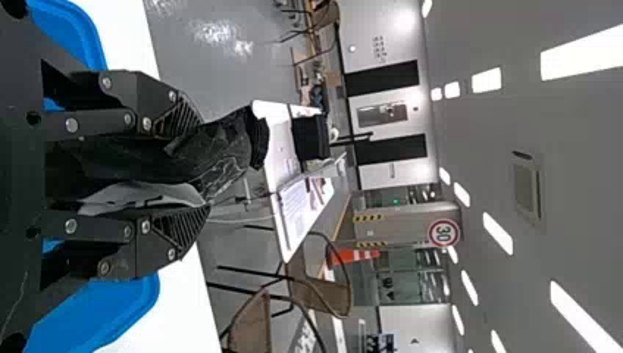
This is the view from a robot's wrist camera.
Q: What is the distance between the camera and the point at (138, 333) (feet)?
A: 1.4 feet
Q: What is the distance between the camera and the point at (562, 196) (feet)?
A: 9.8 feet
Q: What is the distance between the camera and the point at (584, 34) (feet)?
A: 7.9 feet
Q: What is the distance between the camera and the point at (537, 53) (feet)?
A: 10.1 feet
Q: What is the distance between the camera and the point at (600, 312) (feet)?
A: 8.8 feet
